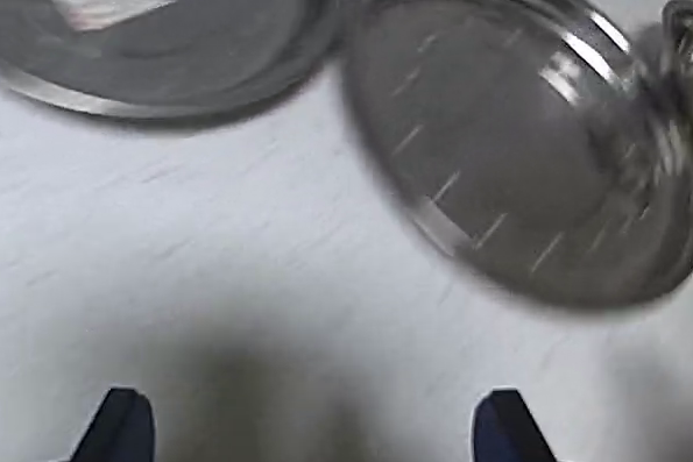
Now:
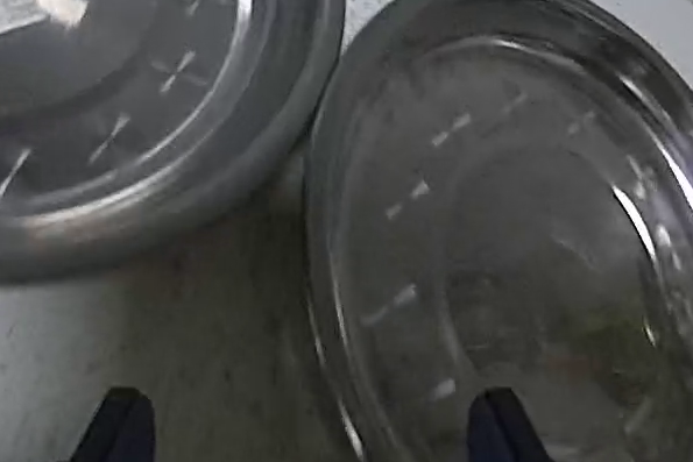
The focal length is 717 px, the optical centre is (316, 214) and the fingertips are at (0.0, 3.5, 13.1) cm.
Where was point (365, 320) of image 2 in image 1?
[393, 151]
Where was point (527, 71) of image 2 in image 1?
[468, 6]
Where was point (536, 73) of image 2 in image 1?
[475, 7]
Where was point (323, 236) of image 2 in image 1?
[356, 105]
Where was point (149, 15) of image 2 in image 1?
out of view
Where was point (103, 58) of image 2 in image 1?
[203, 21]
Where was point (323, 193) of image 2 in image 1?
[351, 81]
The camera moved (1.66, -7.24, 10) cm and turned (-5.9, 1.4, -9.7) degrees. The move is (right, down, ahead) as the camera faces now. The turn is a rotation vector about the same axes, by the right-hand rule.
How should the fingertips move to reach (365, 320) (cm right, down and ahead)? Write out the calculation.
Match in image 1: (393, 151)
Lens distortion: small
Corrected for the turn = (393, 151) rotated by (5.9, -1.4, 9.7) degrees = (392, 89)
Disparity in y = 89 - 320 = -231 px
Pixels from centre = 89 - 214 = -125 px
Depth = (focal length × move down - pixels from centre × move ahead) / disparity = (717 × (-7.24) - (-125) × 10) / (-231) = (-5191.08 - (-1250)) / (-231) = -3941.08 / (-231) = 17.1 cm
Right of the camera = (x - centre x) × depth / focal length = (365 - 316) × 17.1 / 717 = 1.2 cm
Down from the camera = (y - centre y) × depth / focal length = (320 - 214) × 17.1 / 717 = 2.5 cm
From the fingertips = (right, down, depth) - fingertips = (1.2, 2.5, 17.1) - (0.0, 3.5, 13.1) = (1.2, -1.0, 4.0) cm
Is that point where the fingertips would close? no
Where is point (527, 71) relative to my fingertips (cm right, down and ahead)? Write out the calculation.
Match in image 1: (468, 6)
Lens distortion: small
Corrected for the turn = (468, 6) rotated by (5.9, -1.4, 9.7) degrees = (495, -47)
Disparity in y = -47 - 71 = -118 px
Pixels from centre = -47 - 214 = -261 px
Depth = (focal length × move down - pixels from centre × move ahead) / disparity = (717 × (-7.24) - (-261) × 10) / (-118) = (-5191.08 - (-2610)) / (-118) = -2581.08 / (-118) = 21.9 cm
Right of the camera ≈ 6.7 cm
Down from the camera ≈ -4.6 cm
From the fingertips = (right, down, depth) - fingertips = (6.7, -4.6, 21.9) - (0.0, 3.5, 13.1) = (6.7, -8.1, 8.8) cm
Is that point where the fingertips would close? no
